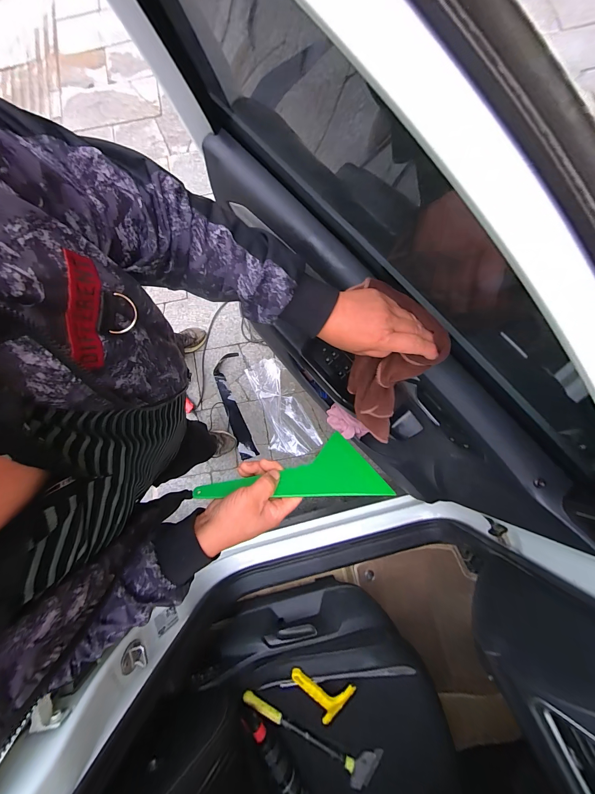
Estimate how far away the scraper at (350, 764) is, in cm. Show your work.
Opposite edges: (244, 703), (379, 765)
Physical span ~ 38.8 cm
Span in the image = sqrt((379 - 244)**2 + (765 - 703)**2) = 149 px
Focal length ~ 300 px
Depth = focal length * physical span / span in the image = 300 * 38.8 / 149 = 78.1 cm
